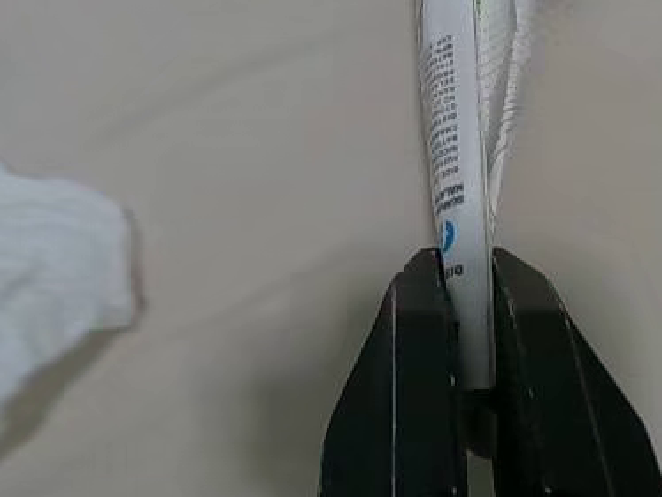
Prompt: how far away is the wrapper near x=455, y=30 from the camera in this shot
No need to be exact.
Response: around 10 centimeters

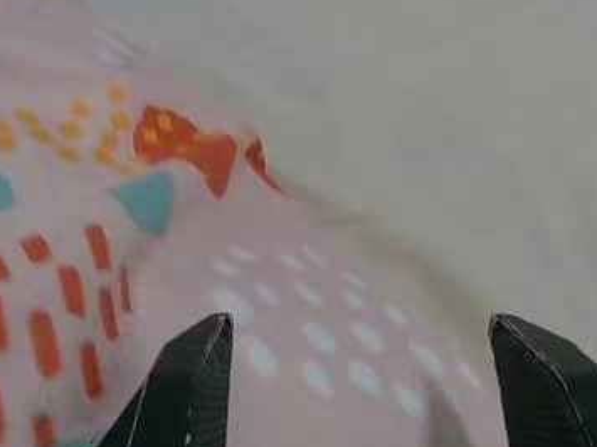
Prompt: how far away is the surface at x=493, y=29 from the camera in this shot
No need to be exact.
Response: around 49 centimeters

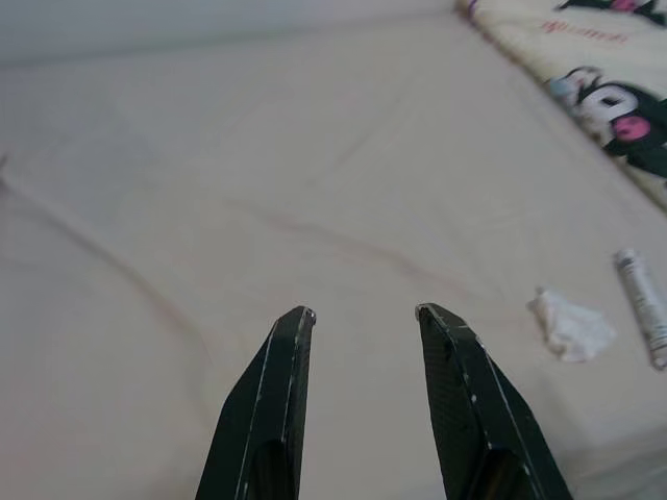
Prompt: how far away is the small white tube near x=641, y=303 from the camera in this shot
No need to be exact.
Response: around 47 centimeters

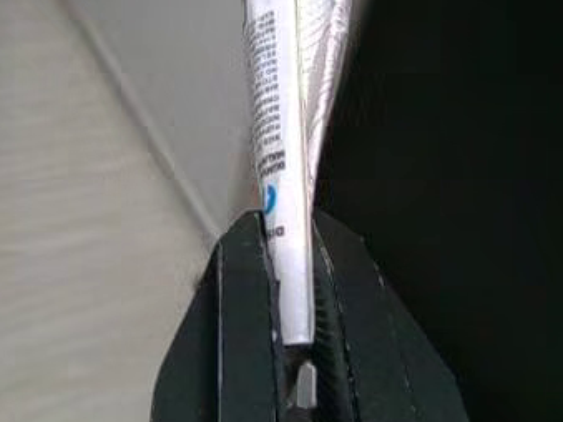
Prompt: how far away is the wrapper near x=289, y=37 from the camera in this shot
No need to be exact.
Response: around 10 centimeters

